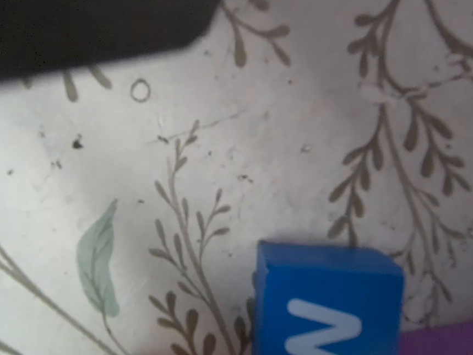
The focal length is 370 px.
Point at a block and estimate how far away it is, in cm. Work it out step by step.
Position in the image: (329, 291)
Endpoints: (255, 317), (399, 326)
Span in the image = √((399 - 255)² + (326 - 317)²) = 144 px
Physical span ≈ 3.1 cm
Distance = focal length × physical span / span in the image = 370 × 3.1 / 144 = 8.0 cm
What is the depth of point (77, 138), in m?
0.09
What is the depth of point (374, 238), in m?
0.09
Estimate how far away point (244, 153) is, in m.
0.09
